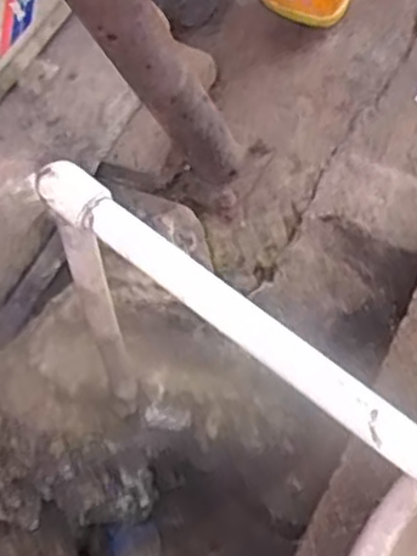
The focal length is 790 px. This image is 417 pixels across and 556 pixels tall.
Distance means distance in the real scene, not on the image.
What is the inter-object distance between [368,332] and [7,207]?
1.682ft

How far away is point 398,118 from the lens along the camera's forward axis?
47.80 inches

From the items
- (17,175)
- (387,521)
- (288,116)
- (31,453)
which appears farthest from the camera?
(288,116)

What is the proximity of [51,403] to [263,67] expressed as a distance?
2.094 feet

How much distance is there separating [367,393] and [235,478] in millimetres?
663

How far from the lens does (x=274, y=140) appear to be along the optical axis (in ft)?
3.92

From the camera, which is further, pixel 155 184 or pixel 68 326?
pixel 155 184

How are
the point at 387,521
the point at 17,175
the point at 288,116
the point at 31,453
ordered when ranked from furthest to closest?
1. the point at 288,116
2. the point at 17,175
3. the point at 31,453
4. the point at 387,521

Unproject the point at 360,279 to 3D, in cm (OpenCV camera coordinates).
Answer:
(21.1, 0.2, 109.3)

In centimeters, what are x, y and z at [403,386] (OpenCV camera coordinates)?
(22.8, 12.5, 93.3)

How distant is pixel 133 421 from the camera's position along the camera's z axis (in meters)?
0.98

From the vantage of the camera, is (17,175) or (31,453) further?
(17,175)

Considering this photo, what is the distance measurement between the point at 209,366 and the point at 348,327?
213 millimetres

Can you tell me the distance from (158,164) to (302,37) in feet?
1.22

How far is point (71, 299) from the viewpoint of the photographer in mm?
1023

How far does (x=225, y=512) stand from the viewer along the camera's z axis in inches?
43.08

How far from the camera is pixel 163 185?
1169 mm

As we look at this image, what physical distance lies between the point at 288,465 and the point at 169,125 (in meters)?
0.46

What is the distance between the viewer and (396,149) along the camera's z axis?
119.7cm

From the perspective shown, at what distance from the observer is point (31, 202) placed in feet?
3.50

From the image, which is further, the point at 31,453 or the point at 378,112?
the point at 378,112

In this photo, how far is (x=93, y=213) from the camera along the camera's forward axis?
0.54m

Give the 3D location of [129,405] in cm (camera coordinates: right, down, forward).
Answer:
(-8.8, 14.2, 96.4)
